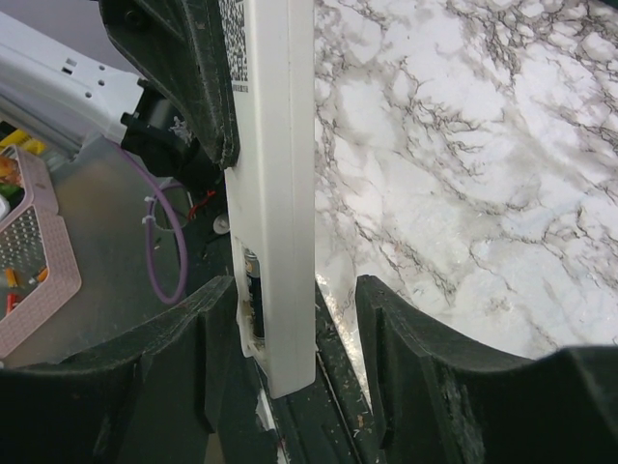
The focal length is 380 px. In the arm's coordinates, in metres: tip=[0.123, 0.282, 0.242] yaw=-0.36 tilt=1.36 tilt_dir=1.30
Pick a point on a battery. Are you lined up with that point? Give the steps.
Battery: pixel (252, 265)
Spot straight below the gripper: (296, 284)
Error right in the picture ~ -0.009 m
Error up in the picture ~ 0.003 m
Picture right, in the arm's axes = (cos(yaw), sin(yaw)) = (cos(-0.36), sin(-0.36)) = (0.936, -0.352)
Picture up, in the arm's axes = (-sin(yaw), cos(yaw)) = (0.352, 0.936)
Move = error right * picture right + error up * picture up = -0.009 * (0.936, -0.352) + 0.003 * (0.352, 0.936) = (-0.007, 0.006) m
New position = tip + move = (0.123, 0.282) + (-0.007, 0.006) = (0.116, 0.288) m
Length of the move = sqrt((-0.007)**2 + 0.006**2) = 0.009 m
Lined up (within 0.02 m)? 0.009 < 0.02, so yes
